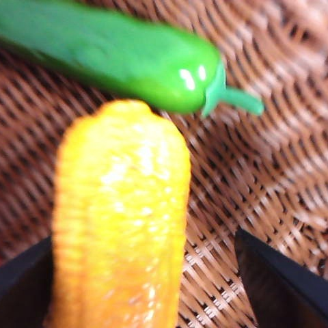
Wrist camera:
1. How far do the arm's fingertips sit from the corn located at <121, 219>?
about 0.035 m
